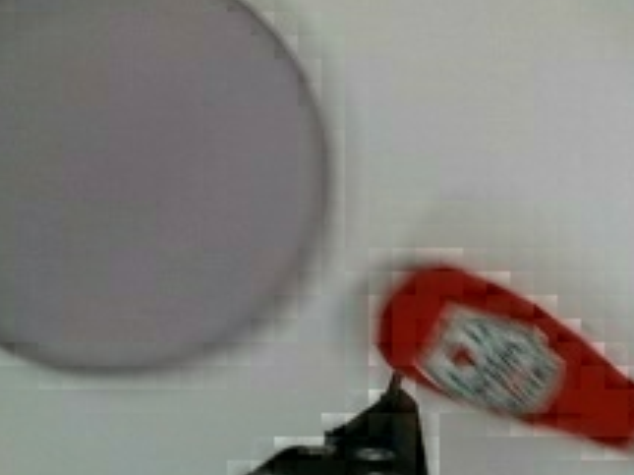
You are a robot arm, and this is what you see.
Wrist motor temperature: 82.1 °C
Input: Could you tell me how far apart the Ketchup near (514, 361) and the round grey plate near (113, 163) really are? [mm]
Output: The Euclidean distance from the Ketchup near (514, 361) to the round grey plate near (113, 163) measures 249 millimeters.
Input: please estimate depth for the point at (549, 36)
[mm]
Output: From the viewpoint of this photo, the point at (549, 36) is 541 millimeters away.
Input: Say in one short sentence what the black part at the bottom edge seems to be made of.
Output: It seems to be made of black plastic or metal.
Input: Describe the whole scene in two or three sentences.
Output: A large round grey item, cut off by the left edge, rests on a pale, plain surface. To the lower right is a red bottle-like object with a whitish label, and a black gripper part reaches in from the bottom. The picture is blurry and shows blocky compression marks.
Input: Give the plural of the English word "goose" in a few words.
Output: The plural is "geese".
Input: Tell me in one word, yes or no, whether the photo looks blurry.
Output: Yes
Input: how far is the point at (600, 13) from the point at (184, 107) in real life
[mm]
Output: The estimated distance from the point at (600, 13) to the point at (184, 107) is 253 millimeters.
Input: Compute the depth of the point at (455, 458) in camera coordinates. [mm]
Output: Seen from the camera, the point at (455, 458) lies at a depth of 530 millimeters.
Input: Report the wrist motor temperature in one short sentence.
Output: The wrist motor temperature is 82.1 °C.
